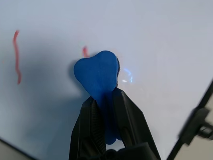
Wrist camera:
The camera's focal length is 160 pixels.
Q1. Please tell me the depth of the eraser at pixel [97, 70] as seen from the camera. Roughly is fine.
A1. Approximately 13 cm

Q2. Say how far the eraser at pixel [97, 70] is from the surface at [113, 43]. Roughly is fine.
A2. Approximately 4 cm

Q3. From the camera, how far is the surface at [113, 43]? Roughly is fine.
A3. Approximately 15 cm

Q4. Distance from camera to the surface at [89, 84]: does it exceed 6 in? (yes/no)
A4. No

